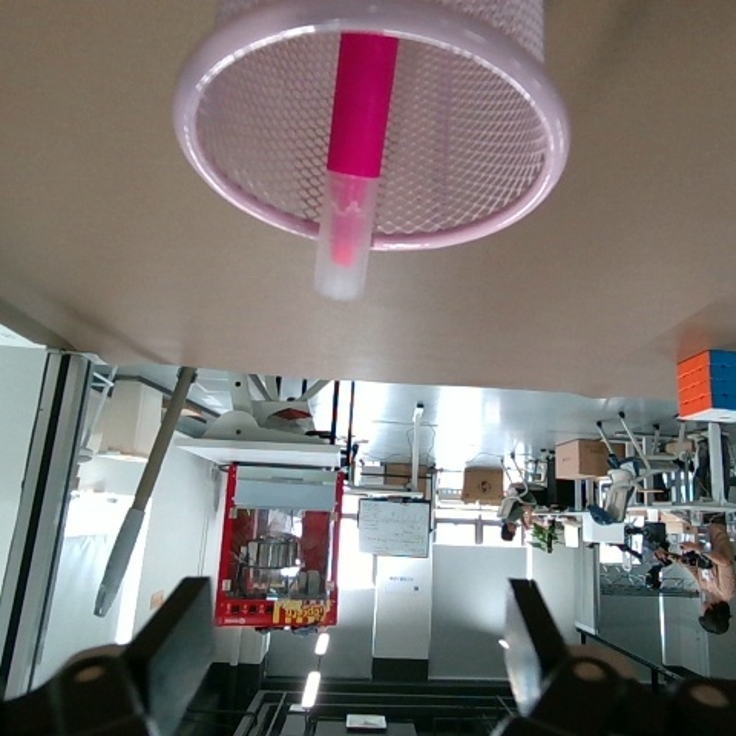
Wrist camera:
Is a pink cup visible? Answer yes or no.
yes
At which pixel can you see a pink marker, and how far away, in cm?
(351, 144), 14.9 centimeters
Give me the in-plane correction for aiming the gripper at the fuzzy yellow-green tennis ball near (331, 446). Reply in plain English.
I don't see a fuzzy yellow-green tennis ball.
